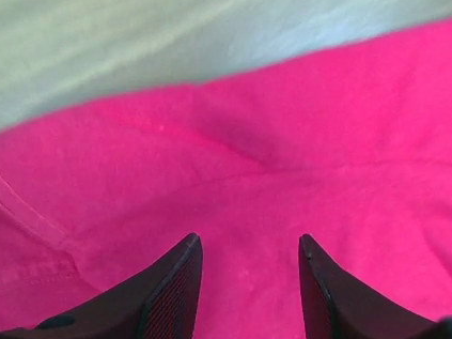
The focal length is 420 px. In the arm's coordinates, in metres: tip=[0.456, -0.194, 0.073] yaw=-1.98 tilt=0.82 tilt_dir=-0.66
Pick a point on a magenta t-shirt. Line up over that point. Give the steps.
Magenta t-shirt: pixel (435, 151)
Spot straight below the gripper: (226, 223)
Offset right in the image ~ 0.111 m
Offset up in the image ~ 0.033 m
Image right, in the arm's axes = (cos(yaw), sin(yaw)) = (cos(-1.98), sin(-1.98)) = (-0.398, -0.917)
Image up, in the arm's axes = (-sin(yaw), cos(yaw)) = (0.917, -0.398)
Move = offset right * image right + offset up * image up = 0.111 * (-0.398, -0.917) + 0.033 * (0.917, -0.398) = (-0.014, -0.115) m
Goal = tip + move = (0.456, -0.194) + (-0.014, -0.115) = (0.442, -0.309) m
Length of the move = sqrt((-0.014)**2 + (-0.115)**2) = 0.116 m
Lined up before moving (within 0.02 m)? 0.116 >= 0.02, so no
